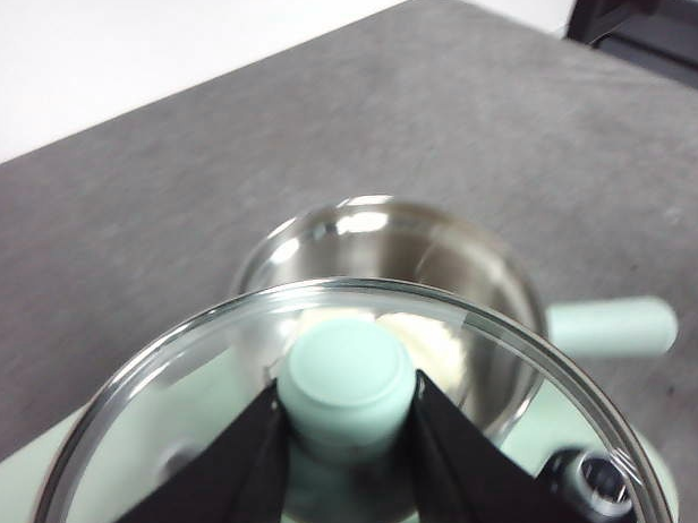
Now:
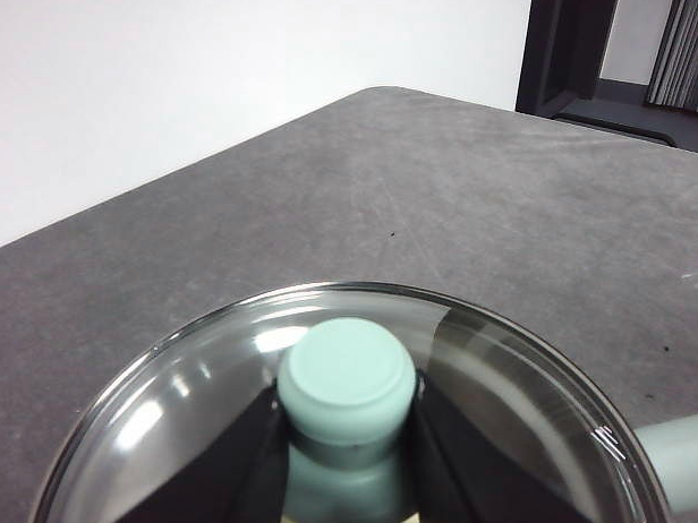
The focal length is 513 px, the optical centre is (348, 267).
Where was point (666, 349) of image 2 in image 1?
[635, 267]
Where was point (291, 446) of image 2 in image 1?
moved
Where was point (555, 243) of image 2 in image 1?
[567, 172]
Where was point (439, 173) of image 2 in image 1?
[479, 94]
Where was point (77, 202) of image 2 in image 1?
[163, 88]
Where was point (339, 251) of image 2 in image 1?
[384, 159]
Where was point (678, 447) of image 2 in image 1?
[597, 317]
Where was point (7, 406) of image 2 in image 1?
[131, 251]
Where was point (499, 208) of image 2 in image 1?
[526, 135]
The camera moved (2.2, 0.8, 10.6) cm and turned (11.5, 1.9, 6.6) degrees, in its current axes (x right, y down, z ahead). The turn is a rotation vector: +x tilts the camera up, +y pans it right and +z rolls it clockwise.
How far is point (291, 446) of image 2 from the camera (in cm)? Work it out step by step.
Same point in image 1: it moved, so can't triangulate
Depth by eye ≈ 10.6 cm
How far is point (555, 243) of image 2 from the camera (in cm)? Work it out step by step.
Same point in image 1: (567, 172)
Lens distortion: small
Without the rotation = (567, 172) rotated by (-11.5, -1.9, -6.6) degrees = (537, 254)
Shift in x = 537 − 555 = -18 px
Pixels from centre = 537 − 348 = 189 px
Depth = (focal length × move right − pixels from centre × move ahead) ÷ shift = (513 × 2.2 − 189 × 10.6) ÷ (-18) = (1128.6 − 2003.4) ÷ (-18) = -874.8 ÷ (-18) = 48.6 cm
